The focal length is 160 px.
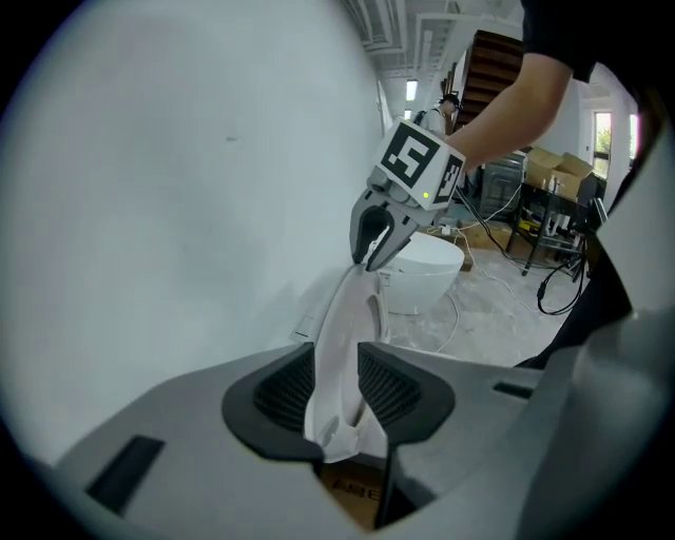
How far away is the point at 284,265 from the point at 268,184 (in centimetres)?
20.4

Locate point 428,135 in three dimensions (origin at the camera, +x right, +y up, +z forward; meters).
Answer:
(0.084, 0.124, 0.109)

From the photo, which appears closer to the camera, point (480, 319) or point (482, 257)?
point (480, 319)

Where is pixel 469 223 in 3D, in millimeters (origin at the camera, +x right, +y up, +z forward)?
(1481, 520, 1452)

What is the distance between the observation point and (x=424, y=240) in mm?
944

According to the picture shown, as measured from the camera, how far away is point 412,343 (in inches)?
35.49

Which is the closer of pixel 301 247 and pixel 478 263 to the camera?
pixel 301 247

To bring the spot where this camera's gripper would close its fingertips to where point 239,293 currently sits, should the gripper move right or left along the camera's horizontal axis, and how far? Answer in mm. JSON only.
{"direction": "left", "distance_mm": 206}

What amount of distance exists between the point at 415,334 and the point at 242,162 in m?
1.17

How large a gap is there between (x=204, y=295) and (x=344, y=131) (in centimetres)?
91.4

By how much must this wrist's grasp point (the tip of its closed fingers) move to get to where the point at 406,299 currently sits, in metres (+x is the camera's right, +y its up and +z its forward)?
(0.432, -0.139, 0.857)

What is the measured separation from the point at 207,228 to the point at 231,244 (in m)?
0.06

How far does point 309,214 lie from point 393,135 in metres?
0.38

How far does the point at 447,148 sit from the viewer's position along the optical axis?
10.3 cm

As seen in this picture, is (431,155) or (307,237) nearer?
(431,155)

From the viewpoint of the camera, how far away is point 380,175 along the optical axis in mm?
166

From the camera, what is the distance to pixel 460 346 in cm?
79.6

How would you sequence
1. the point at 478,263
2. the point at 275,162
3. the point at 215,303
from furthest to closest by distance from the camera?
the point at 478,263, the point at 275,162, the point at 215,303

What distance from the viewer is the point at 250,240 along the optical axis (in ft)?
0.99

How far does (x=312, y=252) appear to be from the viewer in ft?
1.74

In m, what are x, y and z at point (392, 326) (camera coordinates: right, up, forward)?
(0.377, -0.394, 1.027)

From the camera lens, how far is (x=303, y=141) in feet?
1.32

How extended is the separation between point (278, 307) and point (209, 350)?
0.650 feet

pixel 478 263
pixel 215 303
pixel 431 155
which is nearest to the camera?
pixel 431 155

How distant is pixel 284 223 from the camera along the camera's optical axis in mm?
387

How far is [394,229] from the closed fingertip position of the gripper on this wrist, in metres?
0.15

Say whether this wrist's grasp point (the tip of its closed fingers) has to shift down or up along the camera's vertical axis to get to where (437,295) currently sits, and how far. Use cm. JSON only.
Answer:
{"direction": "down", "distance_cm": 12.2}
